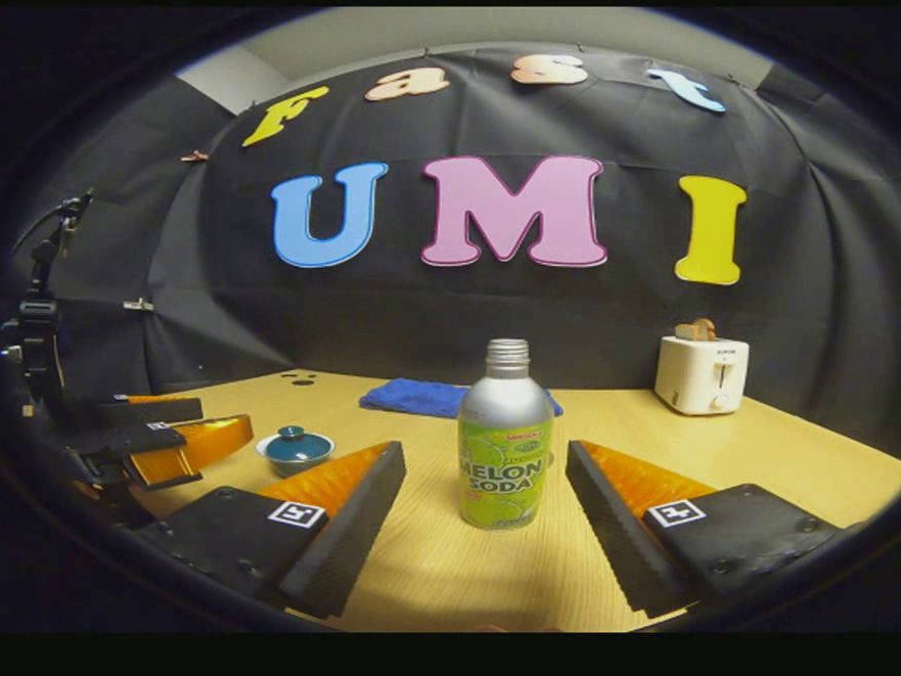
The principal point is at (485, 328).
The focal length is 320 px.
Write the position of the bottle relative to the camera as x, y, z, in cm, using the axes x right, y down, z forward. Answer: (1.1, 6.1, 19.5)
